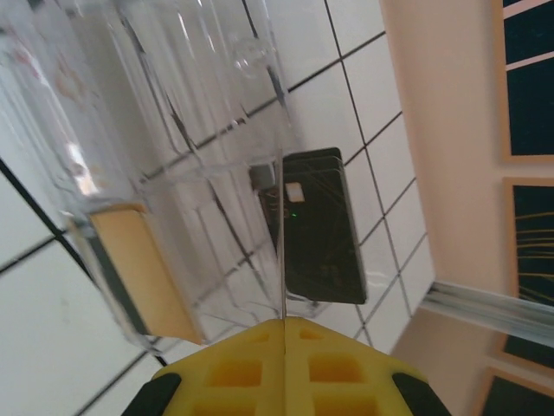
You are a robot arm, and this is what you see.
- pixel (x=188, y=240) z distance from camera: 230 millimetres
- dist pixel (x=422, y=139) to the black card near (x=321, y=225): 352 millimetres
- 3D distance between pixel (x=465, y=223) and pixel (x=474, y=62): 231 millimetres
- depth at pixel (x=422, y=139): 469 millimetres
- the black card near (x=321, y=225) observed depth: 184 millimetres
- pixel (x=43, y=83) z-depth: 161 millimetres
